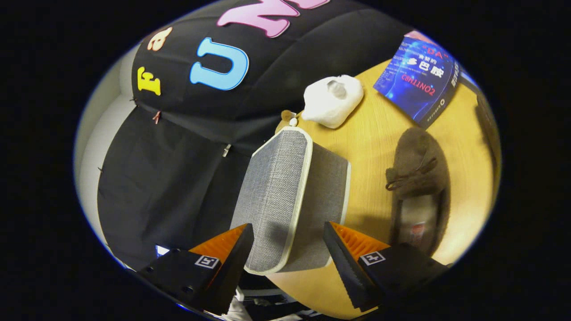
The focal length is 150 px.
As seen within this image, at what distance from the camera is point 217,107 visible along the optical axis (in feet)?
2.467

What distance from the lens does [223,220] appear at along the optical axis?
2.899ft

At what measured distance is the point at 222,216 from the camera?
0.890 metres

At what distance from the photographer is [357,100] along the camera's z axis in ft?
0.984

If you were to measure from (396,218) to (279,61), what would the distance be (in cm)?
66.6

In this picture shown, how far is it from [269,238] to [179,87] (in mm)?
987

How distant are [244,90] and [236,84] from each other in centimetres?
5.9

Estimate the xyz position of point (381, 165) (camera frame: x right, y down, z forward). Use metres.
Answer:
(0.176, -0.002, 0.239)

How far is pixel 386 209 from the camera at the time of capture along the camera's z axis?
195 mm

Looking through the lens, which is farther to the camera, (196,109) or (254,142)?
(254,142)

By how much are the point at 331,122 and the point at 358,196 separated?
21.7cm

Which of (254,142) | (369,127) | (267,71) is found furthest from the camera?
(254,142)

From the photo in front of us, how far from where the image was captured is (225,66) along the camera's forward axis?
45.8 cm

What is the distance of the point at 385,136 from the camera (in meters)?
0.251

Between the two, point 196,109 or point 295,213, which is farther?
point 196,109

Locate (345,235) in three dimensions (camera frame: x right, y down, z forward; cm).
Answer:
(4.9, 6.9, 10.7)

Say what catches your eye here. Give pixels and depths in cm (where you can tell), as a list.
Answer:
- blue book (417, 82)
- grey fabric storage box (290, 196): 17.8 cm
- brown shoe (417, 187)

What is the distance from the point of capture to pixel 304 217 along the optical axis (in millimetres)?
200
